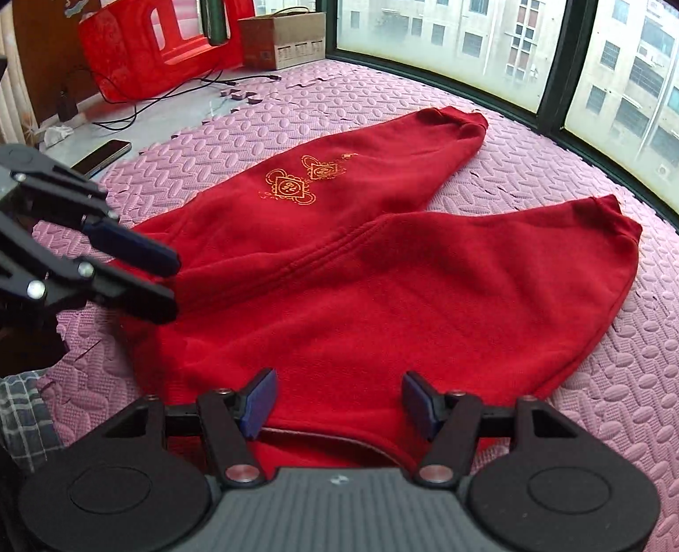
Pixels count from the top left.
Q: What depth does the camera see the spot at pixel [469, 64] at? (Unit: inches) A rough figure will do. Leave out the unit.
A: 22
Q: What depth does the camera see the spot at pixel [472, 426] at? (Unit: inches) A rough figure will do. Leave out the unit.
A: 3
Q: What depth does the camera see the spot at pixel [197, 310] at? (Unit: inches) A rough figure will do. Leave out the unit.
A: 7
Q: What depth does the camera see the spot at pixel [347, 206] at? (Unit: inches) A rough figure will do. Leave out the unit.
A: 10
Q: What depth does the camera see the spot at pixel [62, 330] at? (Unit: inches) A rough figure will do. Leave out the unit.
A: 7
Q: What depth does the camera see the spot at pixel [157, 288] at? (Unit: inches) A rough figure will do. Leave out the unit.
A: 5
